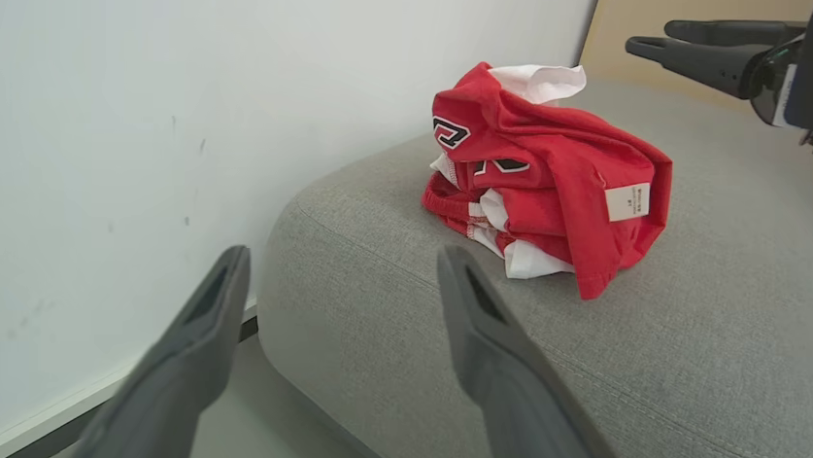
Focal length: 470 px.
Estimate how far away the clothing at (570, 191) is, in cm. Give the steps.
Actual size ≈ 22.7 cm
Edges: (446, 91), (645, 253)
Size in the image = √((645 - 446)² + (253 - 91)²) = 257 px
Depth = focal length × actual size / size in the image = 470 × 22.7 / 257 = 41.5 cm
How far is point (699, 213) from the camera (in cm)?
51.2
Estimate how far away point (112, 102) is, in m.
0.46
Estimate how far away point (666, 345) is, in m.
0.36
